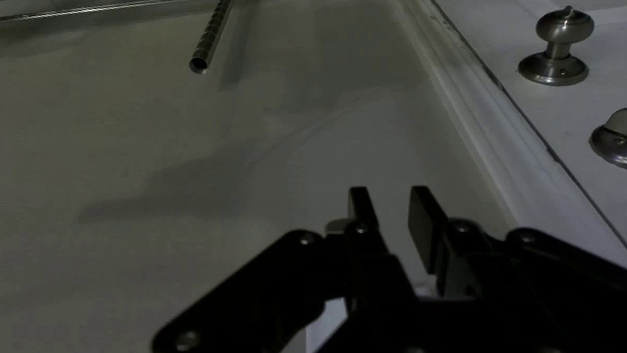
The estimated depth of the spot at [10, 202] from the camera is 0.364m.
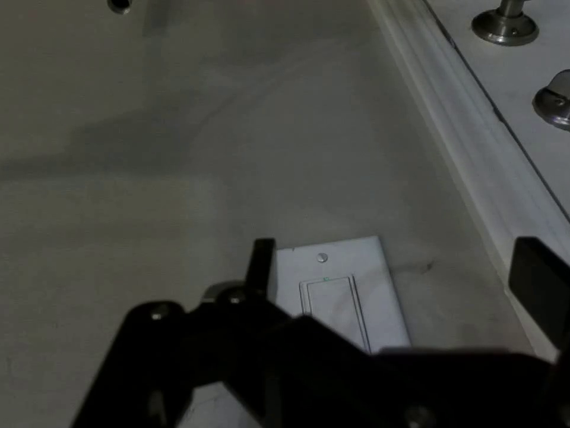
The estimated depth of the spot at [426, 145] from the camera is 0.338m.
